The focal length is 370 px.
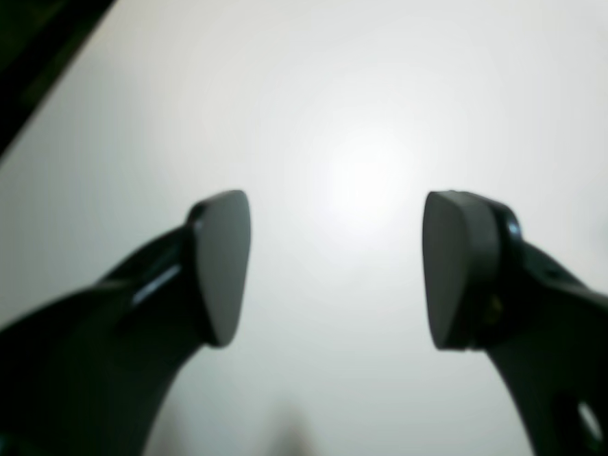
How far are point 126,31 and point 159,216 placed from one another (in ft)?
0.547

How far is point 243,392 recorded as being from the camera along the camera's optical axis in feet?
0.744

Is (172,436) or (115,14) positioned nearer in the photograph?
(172,436)

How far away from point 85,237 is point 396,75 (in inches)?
10.10

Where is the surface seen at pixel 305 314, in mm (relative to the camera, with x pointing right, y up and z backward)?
(2, -56, -240)

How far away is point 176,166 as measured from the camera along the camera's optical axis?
0.279 m

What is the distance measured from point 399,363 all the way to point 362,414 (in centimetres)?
3.7

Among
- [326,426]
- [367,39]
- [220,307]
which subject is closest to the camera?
[220,307]

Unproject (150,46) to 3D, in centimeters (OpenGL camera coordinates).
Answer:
(-12.1, 14.5, -31.4)

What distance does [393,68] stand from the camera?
11.70 inches

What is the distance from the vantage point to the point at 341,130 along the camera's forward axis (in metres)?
0.282

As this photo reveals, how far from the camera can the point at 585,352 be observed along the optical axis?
58 millimetres

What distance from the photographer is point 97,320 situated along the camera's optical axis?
0.064m

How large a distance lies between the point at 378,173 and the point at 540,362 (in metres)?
0.211

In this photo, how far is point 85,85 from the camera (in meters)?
0.305

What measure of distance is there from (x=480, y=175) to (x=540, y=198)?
0.046 m

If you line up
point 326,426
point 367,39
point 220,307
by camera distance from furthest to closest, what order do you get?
1. point 367,39
2. point 326,426
3. point 220,307

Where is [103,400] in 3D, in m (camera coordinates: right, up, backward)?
(-0.033, -0.029, -0.064)

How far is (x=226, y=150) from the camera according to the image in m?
0.281

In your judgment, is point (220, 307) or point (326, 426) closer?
point (220, 307)

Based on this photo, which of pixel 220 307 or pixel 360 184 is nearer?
pixel 220 307

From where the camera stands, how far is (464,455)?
207 mm

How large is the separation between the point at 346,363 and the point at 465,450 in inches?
3.38
